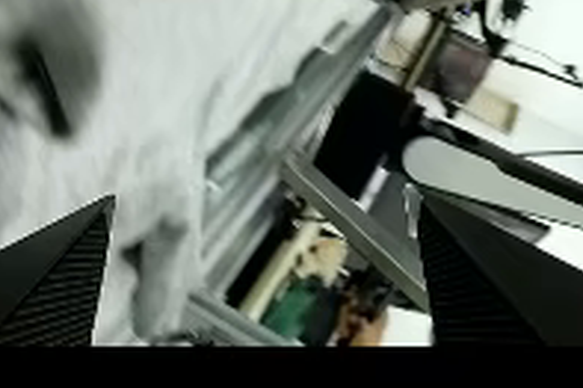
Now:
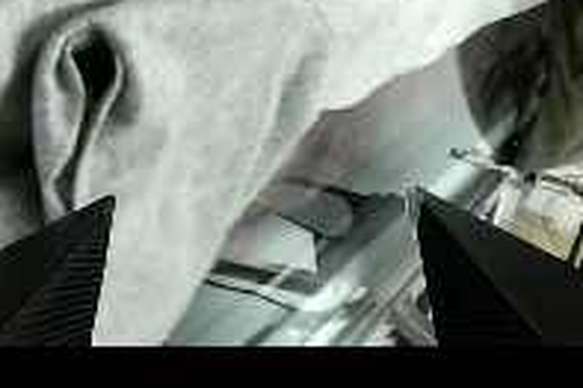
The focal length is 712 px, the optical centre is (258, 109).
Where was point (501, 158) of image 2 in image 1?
out of view
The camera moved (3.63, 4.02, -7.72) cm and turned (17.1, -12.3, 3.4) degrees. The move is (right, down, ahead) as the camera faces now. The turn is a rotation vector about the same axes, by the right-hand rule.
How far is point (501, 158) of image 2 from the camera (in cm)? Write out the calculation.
In image 1: out of view, so can't triangulate
Estimated depth: about 93.4 cm
